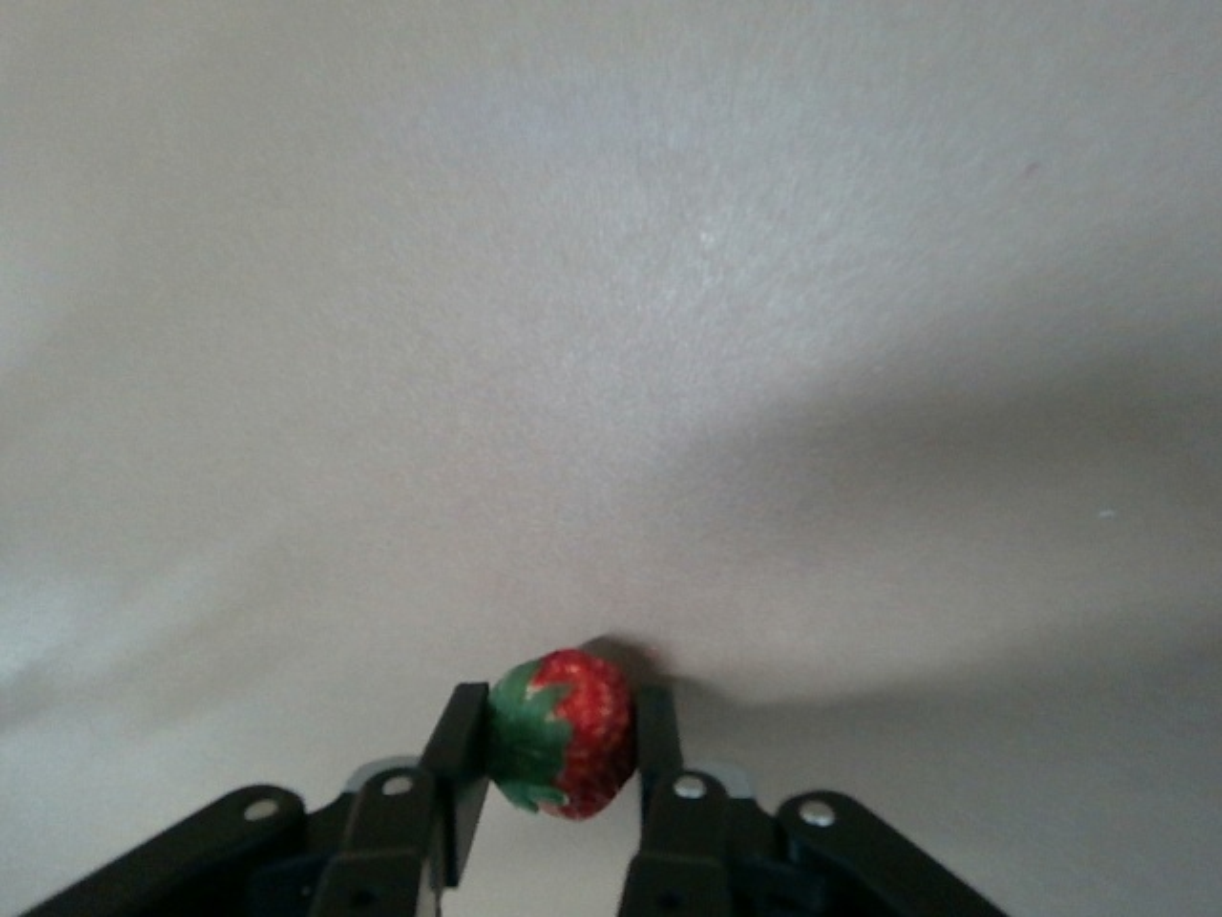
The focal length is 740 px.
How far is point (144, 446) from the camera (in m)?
0.215
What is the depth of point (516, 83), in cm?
15.5
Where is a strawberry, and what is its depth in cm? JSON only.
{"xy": [562, 725], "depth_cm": 13.8}
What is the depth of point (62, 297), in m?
0.218
